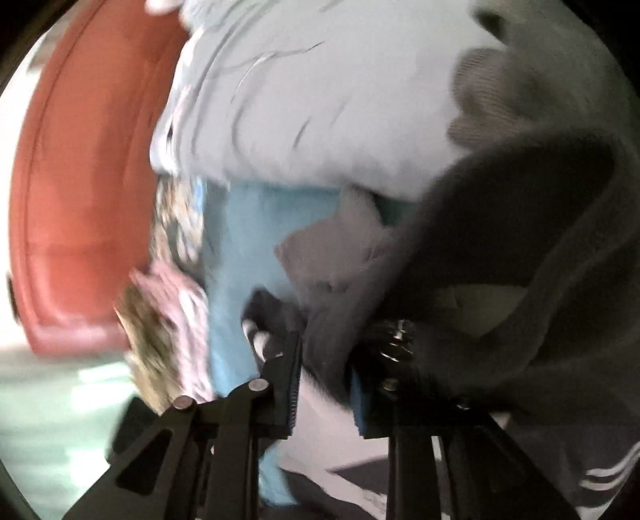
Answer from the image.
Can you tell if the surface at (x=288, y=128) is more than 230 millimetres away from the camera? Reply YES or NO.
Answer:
NO
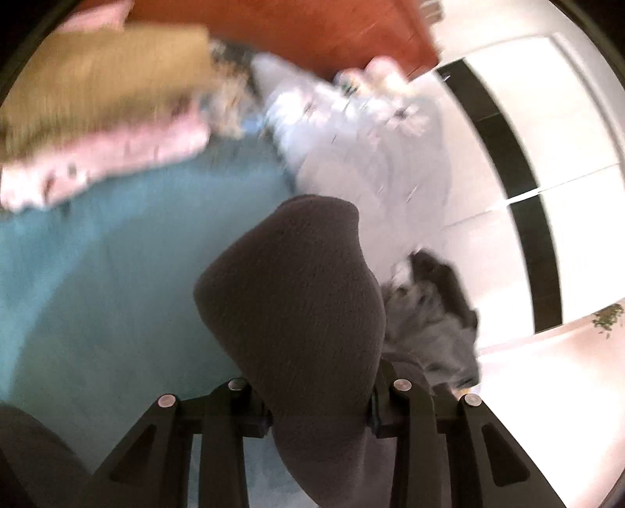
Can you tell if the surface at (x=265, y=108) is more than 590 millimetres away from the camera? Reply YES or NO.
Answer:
NO
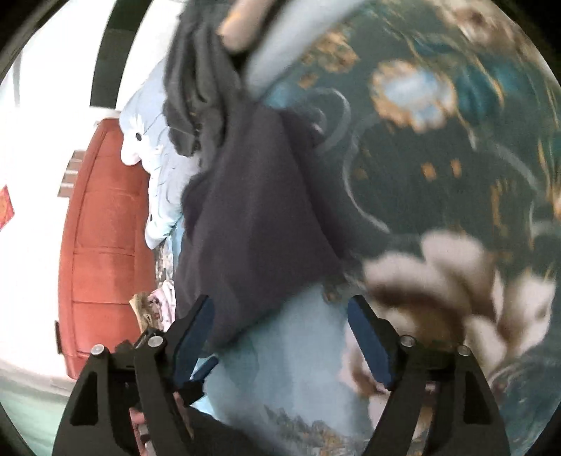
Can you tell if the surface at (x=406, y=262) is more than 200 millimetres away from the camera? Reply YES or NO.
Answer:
NO
